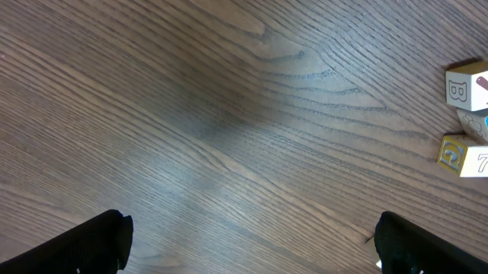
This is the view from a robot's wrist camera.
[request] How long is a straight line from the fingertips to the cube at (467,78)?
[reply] Approximately 21.6 cm.
